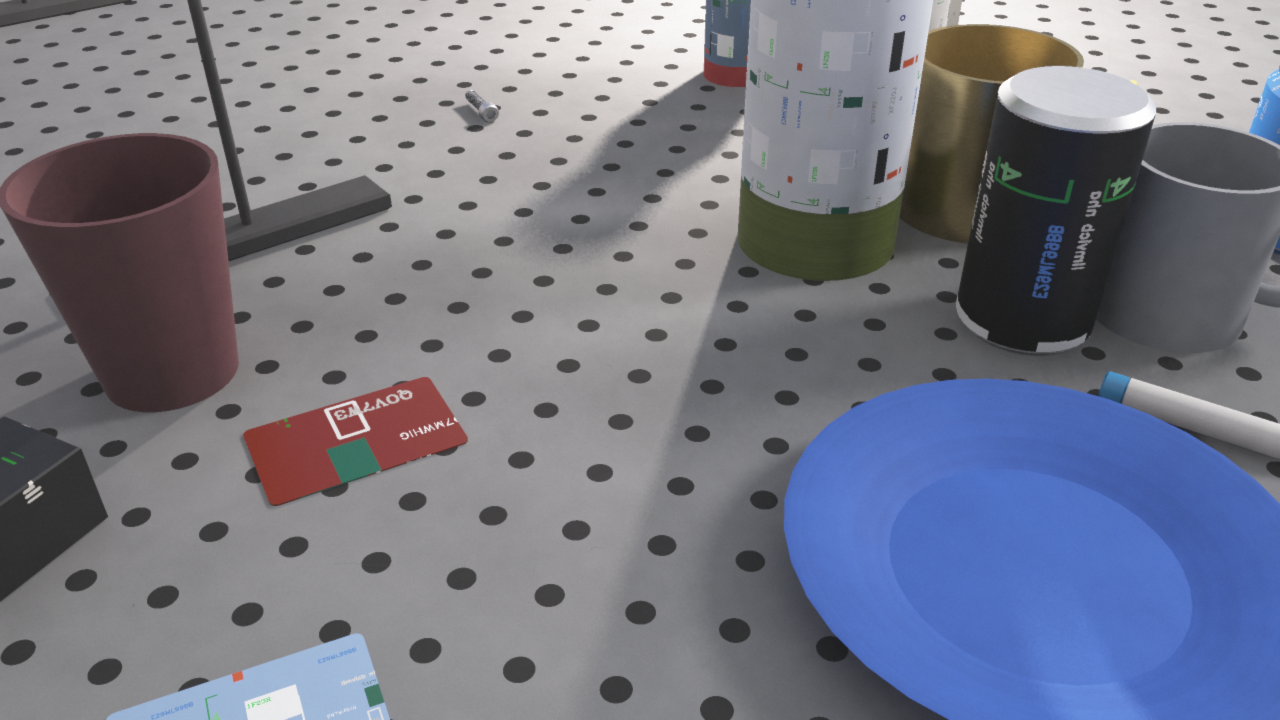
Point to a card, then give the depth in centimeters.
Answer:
[352, 440], 47.9 centimeters

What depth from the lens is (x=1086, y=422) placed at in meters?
0.47

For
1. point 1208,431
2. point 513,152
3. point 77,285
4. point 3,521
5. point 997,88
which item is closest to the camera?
point 3,521

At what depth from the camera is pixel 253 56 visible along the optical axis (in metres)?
0.85

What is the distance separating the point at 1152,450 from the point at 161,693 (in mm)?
388

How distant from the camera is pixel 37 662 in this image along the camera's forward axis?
1.261 feet

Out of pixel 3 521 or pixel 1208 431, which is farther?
pixel 1208 431

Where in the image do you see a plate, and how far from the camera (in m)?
[1040,556], 0.419 m

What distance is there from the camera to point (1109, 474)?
1.478 feet

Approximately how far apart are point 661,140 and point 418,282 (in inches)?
8.64

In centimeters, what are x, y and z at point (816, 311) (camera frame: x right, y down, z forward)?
(9.0, -2.5, 56.2)

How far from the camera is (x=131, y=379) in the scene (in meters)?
0.48

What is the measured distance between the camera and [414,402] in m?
0.50

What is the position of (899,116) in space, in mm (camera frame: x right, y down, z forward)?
(128, -120, 542)

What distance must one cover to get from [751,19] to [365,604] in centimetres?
33.1

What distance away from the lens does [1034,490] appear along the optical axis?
0.45 meters

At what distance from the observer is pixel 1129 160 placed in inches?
18.55

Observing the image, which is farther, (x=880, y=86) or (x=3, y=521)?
(x=880, y=86)

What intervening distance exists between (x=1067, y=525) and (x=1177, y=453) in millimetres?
59
